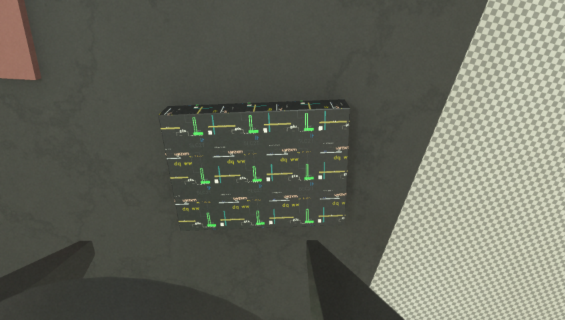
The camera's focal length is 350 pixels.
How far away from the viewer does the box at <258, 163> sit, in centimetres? 39.1 cm
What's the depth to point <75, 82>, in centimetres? 38.6 cm
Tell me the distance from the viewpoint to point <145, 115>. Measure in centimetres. 40.3 cm
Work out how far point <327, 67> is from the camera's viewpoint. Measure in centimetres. 38.3 cm
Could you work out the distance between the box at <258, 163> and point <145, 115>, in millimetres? 142 mm
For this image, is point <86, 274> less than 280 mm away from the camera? No
